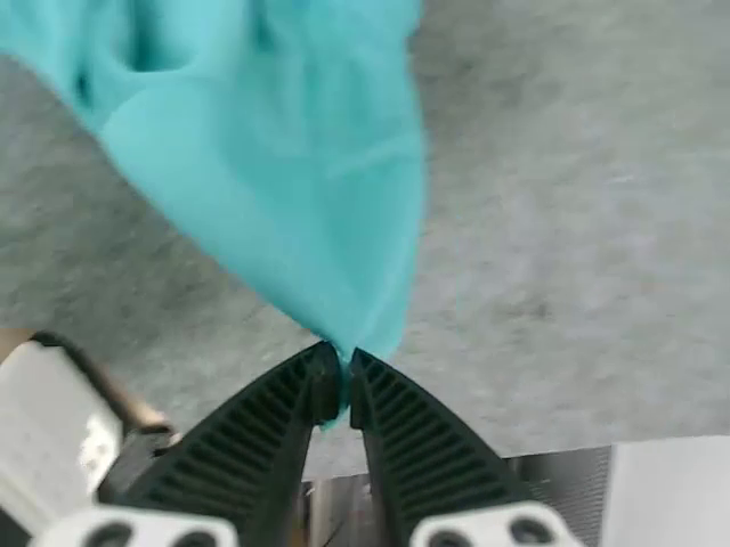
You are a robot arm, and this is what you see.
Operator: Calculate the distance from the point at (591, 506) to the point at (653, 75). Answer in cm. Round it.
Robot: 77
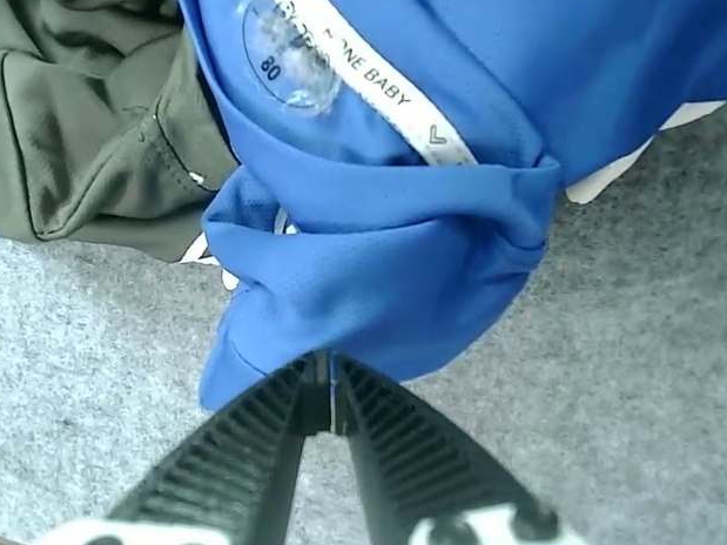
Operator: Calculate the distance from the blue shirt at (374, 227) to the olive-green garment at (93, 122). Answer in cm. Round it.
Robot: 11
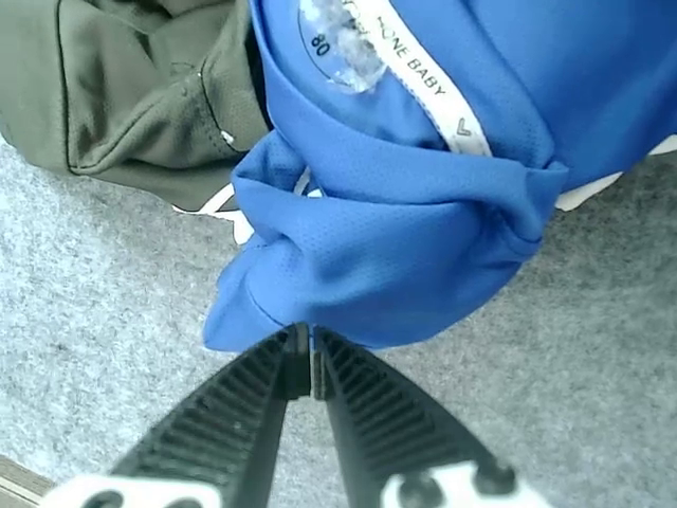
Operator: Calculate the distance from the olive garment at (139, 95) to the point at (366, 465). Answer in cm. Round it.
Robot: 15
